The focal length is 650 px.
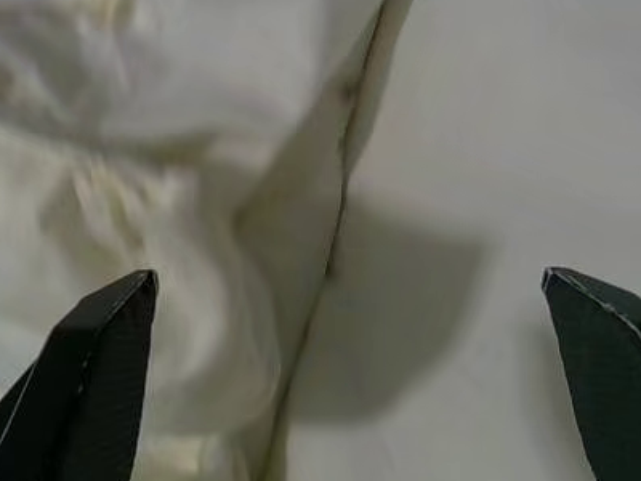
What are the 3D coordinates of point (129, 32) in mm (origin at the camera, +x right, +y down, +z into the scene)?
(-104, -113, 340)

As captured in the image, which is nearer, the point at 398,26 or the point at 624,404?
the point at 624,404

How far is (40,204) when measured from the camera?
205 mm

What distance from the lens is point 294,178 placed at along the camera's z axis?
0.326 meters

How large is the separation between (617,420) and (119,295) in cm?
7.5

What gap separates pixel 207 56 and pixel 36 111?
0.293ft

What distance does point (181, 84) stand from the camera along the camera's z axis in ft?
1.074

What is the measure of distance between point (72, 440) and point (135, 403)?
25 mm

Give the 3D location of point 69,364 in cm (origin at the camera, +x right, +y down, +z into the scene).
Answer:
(-3.2, 1.6, 8.0)

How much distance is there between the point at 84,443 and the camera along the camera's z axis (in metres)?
0.077

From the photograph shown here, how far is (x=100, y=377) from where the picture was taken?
0.083m

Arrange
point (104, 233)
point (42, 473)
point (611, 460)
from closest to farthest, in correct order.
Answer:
point (42, 473) < point (611, 460) < point (104, 233)

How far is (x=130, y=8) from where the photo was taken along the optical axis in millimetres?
341

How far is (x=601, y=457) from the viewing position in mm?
97

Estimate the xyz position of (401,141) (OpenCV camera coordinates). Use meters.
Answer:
(0.040, -0.049, 0.317)

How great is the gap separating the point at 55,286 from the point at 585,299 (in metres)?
0.164

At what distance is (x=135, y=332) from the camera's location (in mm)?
102

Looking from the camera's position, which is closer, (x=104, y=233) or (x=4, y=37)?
(x=104, y=233)

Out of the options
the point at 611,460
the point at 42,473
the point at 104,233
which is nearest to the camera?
the point at 42,473

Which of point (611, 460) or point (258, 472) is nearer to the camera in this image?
point (611, 460)

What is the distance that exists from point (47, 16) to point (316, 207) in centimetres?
17.7

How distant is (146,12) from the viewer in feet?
1.105

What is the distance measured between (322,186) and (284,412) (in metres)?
0.117
